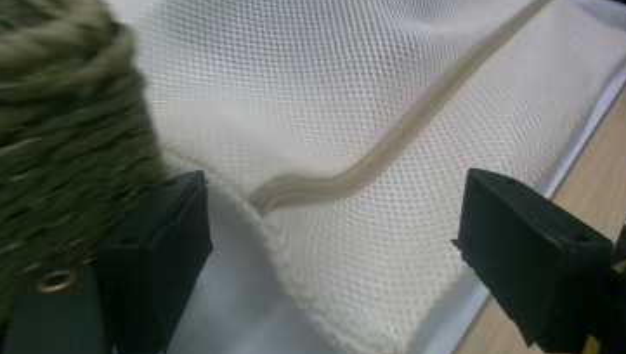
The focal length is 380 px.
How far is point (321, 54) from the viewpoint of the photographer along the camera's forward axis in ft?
0.79

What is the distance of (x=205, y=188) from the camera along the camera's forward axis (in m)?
0.09

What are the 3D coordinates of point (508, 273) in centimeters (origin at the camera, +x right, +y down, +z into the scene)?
(4.2, 2.1, 8.3)

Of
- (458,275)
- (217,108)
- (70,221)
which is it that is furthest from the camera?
(217,108)

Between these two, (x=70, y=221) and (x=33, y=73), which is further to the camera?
(x=70, y=221)

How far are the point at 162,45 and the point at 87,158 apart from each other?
173mm

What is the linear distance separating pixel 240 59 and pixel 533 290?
0.21 metres

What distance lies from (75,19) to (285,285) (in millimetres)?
111

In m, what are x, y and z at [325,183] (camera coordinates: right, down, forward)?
(0.006, 0.003, 0.195)

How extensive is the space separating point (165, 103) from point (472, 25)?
0.23 meters

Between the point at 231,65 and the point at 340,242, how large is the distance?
13.4 centimetres

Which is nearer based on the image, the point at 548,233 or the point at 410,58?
the point at 548,233

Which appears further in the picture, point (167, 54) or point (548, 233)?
point (167, 54)

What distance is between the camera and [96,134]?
0.261 feet

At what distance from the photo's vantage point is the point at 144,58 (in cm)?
23.0

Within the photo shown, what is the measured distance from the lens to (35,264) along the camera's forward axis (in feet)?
0.28

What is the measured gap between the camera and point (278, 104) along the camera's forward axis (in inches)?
9.14

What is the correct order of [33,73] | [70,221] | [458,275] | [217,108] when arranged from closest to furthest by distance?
[33,73] → [70,221] → [458,275] → [217,108]

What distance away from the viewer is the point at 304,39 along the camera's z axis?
242 mm

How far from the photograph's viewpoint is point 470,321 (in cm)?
18.5

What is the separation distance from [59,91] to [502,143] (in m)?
0.23

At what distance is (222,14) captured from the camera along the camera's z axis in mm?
234

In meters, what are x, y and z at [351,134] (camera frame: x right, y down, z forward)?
(0.022, -0.025, 0.223)
